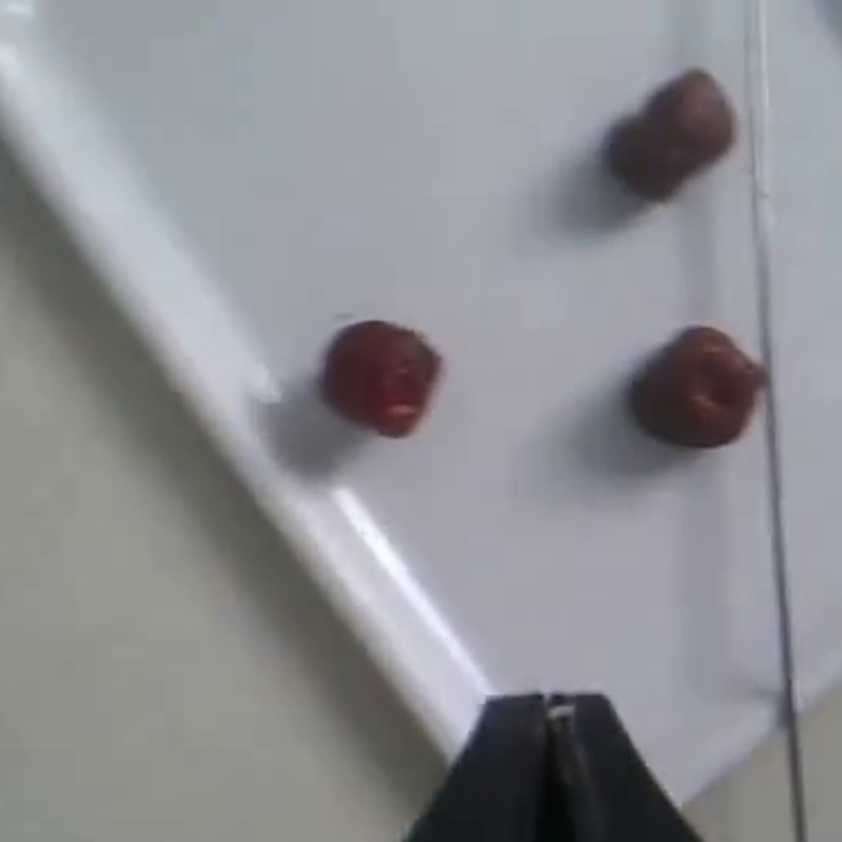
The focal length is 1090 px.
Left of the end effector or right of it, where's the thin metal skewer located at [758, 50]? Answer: Right
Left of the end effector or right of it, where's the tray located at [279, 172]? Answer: Left
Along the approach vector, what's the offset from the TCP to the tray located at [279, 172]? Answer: 15.9 centimetres
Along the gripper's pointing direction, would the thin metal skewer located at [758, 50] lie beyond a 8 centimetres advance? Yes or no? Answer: Yes
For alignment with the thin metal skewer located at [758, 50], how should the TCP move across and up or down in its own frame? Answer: Right 5.2 centimetres, up 7.7 centimetres
